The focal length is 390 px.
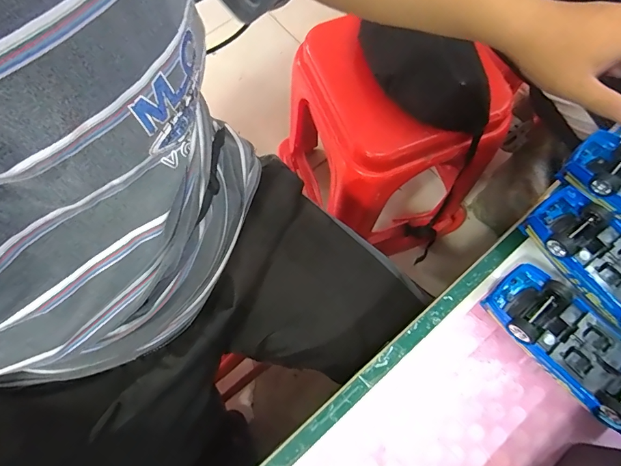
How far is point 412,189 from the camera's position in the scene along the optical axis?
1140 mm

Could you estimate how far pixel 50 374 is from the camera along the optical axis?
0.366 m

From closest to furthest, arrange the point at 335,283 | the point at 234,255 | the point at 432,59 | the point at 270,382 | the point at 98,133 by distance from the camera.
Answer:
the point at 98,133, the point at 234,255, the point at 335,283, the point at 432,59, the point at 270,382

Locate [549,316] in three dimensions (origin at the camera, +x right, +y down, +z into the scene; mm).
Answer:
(185, 64, 306)

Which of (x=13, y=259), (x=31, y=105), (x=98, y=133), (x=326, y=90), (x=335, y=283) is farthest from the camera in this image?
(x=326, y=90)

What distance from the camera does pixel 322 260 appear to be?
0.477m

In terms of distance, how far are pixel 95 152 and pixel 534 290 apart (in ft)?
1.090

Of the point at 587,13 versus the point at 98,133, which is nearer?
the point at 98,133

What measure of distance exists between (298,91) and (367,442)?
611 mm

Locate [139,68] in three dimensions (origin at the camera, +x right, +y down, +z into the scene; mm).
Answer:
(-93, -89, 214)

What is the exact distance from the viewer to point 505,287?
32.5cm

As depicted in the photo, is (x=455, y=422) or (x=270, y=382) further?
(x=270, y=382)

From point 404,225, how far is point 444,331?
2.065ft

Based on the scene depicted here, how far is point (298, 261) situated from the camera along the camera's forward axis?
48.0 centimetres

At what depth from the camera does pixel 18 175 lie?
203mm

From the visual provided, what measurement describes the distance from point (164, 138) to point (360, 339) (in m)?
0.317

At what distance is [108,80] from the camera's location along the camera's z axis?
0.204 meters

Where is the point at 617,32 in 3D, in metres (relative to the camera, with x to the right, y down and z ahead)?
(0.247, -0.162, 0.318)

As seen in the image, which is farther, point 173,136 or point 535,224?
point 535,224

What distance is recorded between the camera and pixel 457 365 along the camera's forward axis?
319 mm

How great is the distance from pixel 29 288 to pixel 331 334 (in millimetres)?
311

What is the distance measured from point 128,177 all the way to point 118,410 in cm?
24.1

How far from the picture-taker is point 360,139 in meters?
0.614
